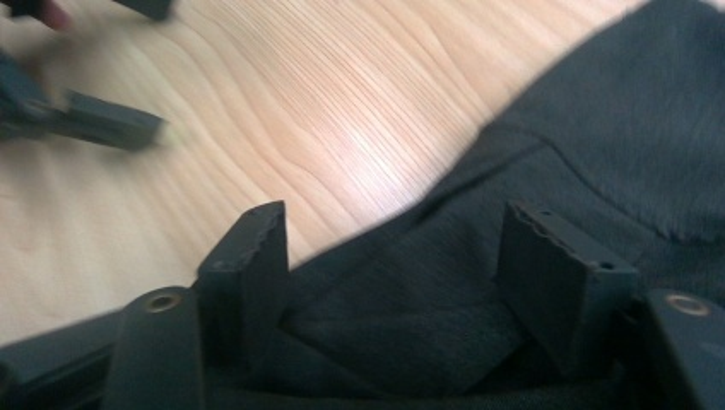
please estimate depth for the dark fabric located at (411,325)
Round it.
13 cm
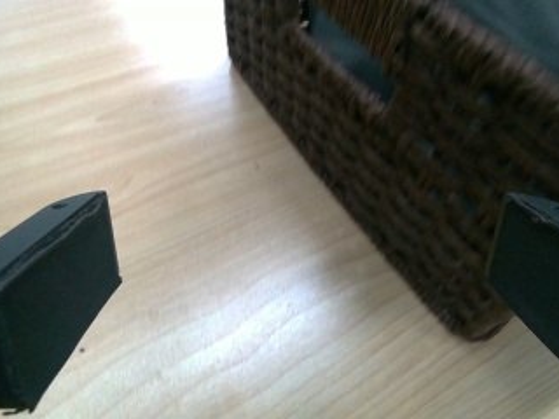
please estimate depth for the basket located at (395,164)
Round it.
17 cm
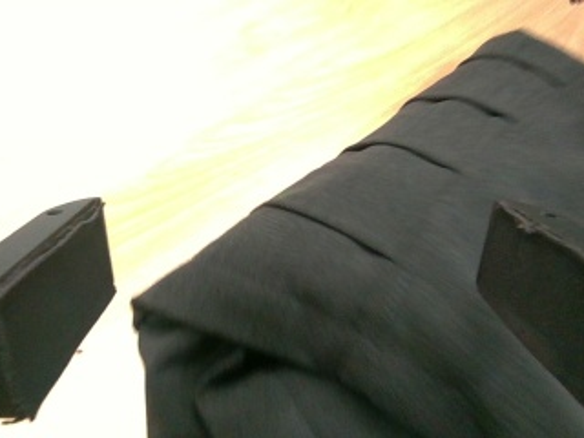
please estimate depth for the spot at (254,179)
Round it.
22 cm
